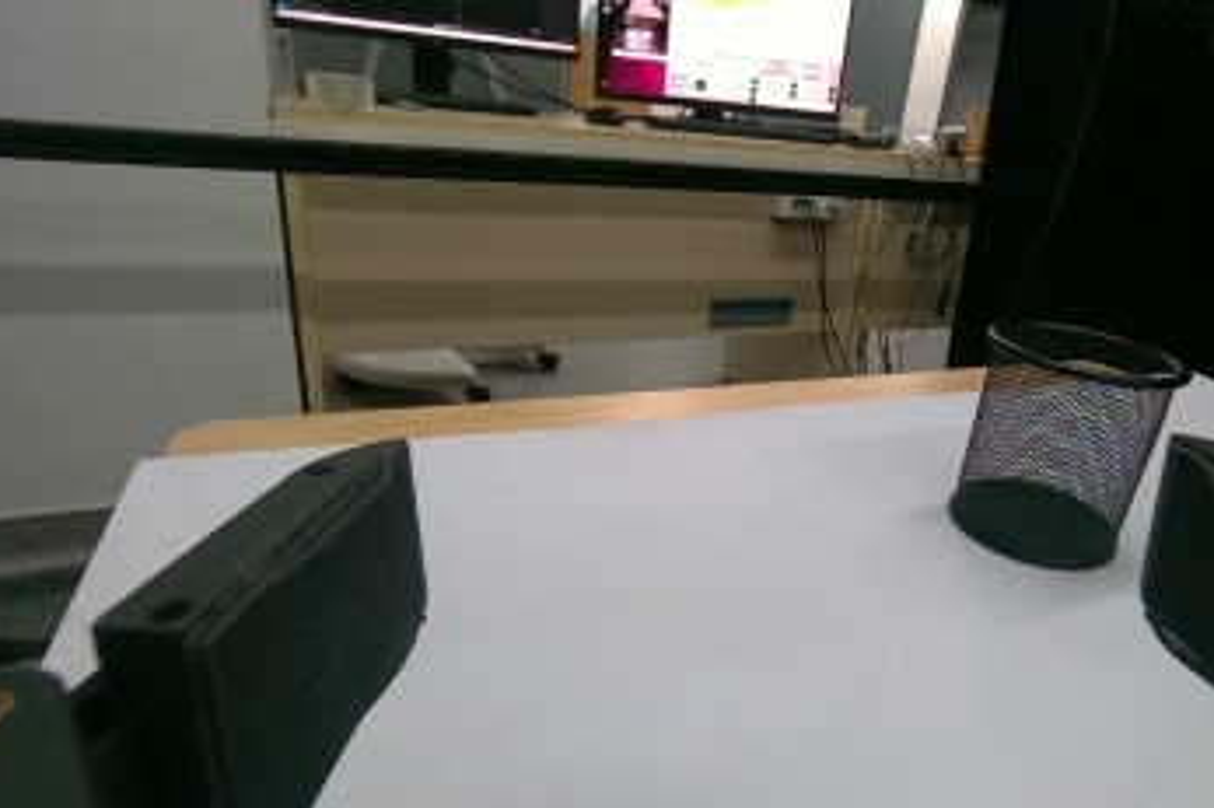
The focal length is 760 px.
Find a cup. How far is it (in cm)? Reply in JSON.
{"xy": [1079, 390], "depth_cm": 32.6}
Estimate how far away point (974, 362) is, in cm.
164.4
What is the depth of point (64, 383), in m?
1.19
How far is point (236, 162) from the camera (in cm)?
93.5
